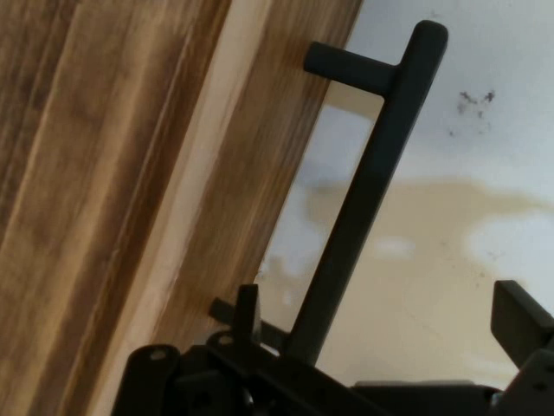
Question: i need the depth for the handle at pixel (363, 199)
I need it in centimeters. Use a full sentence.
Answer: Measured from the camera, the handle at pixel (363, 199) is 22.4 cm away.

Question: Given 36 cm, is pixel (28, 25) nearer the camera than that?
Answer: Yes

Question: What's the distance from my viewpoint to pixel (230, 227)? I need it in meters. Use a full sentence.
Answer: Pixel (230, 227) has a depth from the camera of 0.233 m.

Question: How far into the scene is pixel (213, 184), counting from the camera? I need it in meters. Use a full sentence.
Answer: From where the picture was taken, pixel (213, 184) is about 0.201 m away.

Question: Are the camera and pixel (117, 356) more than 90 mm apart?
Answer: Yes

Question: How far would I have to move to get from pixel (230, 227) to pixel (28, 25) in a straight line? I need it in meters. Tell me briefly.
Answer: Straight-line distance, pixel (230, 227) to pixel (28, 25): 0.112 m.

